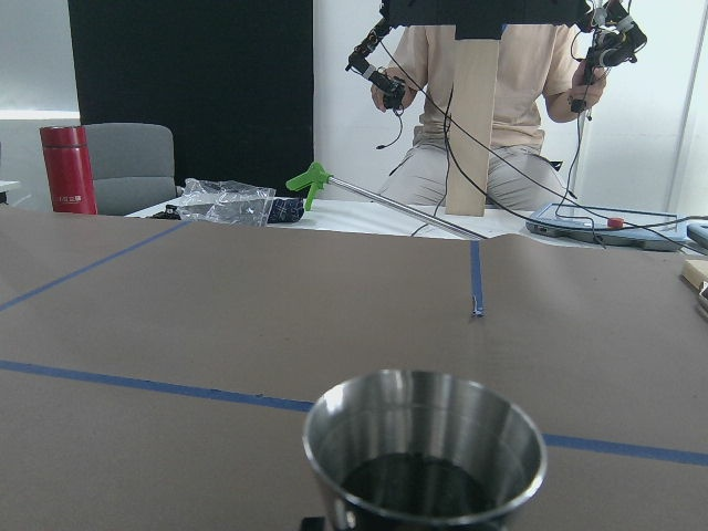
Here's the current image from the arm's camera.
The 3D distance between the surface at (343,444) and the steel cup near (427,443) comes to 0.8 inches.
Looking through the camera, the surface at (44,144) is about 31.2 inches away.
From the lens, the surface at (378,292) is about 19.2 inches away.
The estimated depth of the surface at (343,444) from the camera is 4.8 inches.
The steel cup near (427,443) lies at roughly 5.0 inches from the camera.
